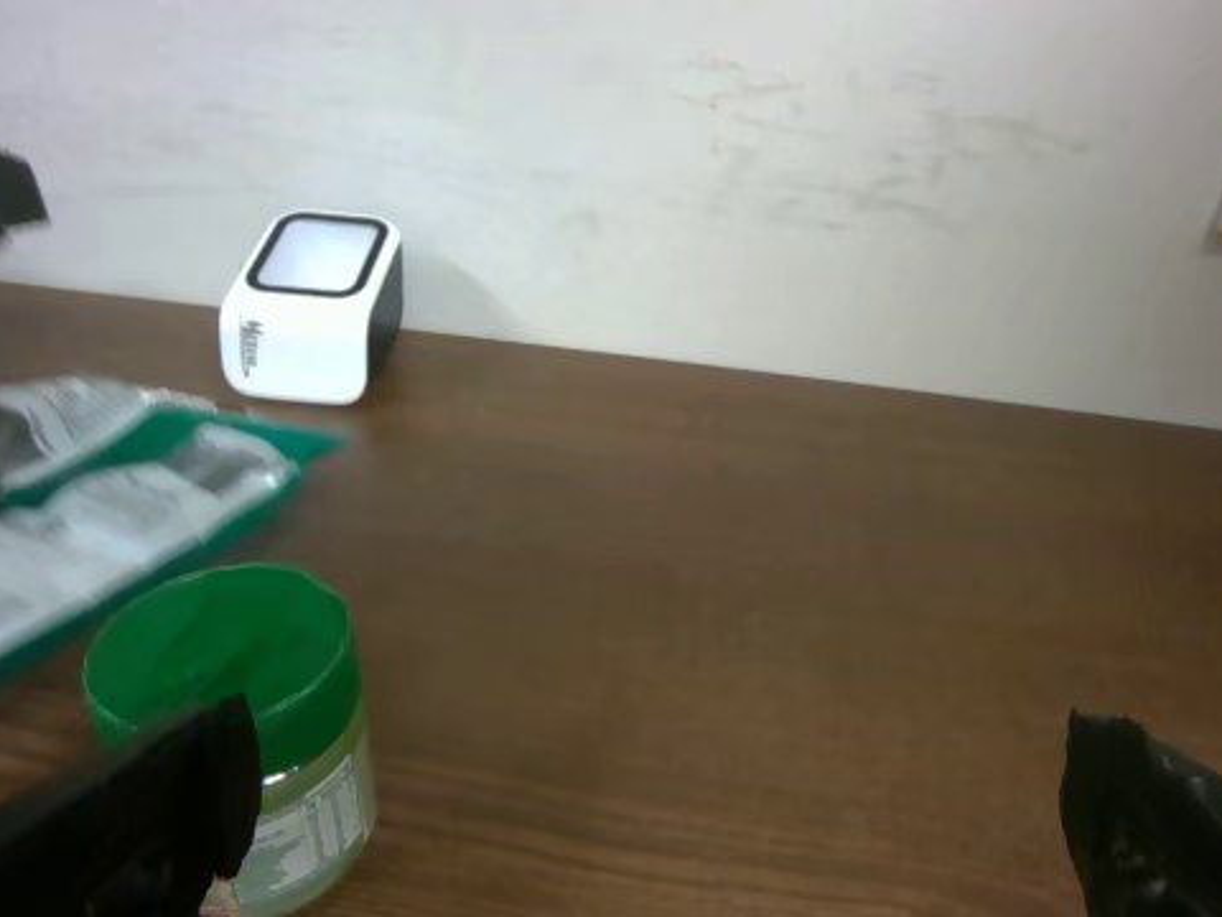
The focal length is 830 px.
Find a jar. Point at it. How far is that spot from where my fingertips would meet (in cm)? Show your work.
Where the fingertips would meet: pixel (637, 759), depth ≈ 9.5 cm
Jar: pixel (243, 627), depth ≈ 22.7 cm
Forward = object depth − fingertip depth = 22.7 − 9.5 = 13.2 cm
Right of the fingertips ≈ -10.9 cm
Down from the fingertips ≈ 1.3 cm
Straight-line distance = √(forward² + right² + down²) = √(13.2² + (-10.9)² + 1.3²) = 17.2 cm
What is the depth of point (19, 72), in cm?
57.4
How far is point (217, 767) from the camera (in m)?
0.092
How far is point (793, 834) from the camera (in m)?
0.282
